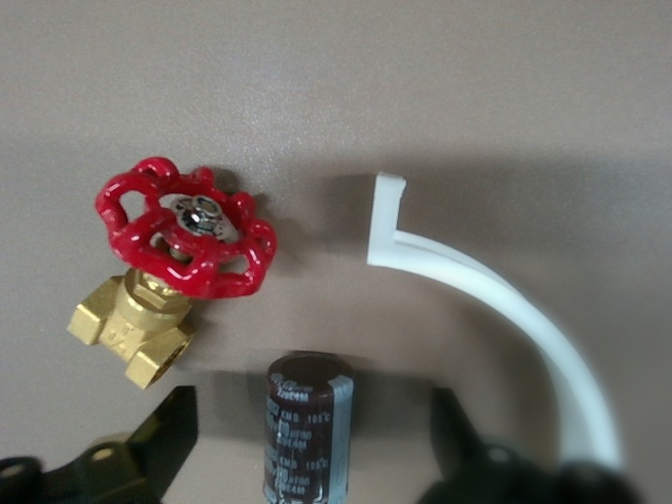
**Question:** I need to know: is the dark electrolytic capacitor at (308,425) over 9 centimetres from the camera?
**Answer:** yep

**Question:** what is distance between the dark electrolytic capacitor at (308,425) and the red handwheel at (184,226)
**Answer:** 7.0 centimetres

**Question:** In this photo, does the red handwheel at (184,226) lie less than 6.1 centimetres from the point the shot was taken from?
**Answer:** nope

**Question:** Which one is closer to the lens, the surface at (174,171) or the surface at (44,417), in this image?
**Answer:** the surface at (174,171)

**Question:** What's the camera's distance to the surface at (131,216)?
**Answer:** 12.3 centimetres

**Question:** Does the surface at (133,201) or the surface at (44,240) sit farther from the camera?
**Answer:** the surface at (44,240)

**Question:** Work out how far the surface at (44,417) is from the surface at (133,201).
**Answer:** 11.5 centimetres

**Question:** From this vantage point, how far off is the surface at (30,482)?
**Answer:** 9.6 centimetres

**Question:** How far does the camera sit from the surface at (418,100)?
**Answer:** 13.3 centimetres

